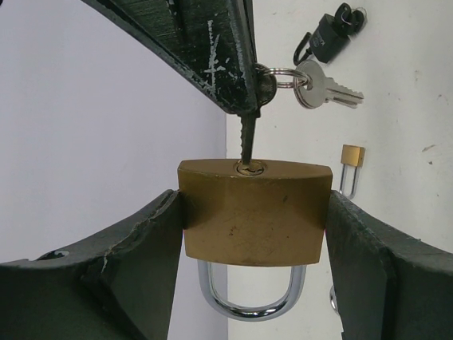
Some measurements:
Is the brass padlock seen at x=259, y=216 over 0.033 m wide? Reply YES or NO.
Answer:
YES
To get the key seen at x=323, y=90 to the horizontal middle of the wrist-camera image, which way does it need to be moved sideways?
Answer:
left
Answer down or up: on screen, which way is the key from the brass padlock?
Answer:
up
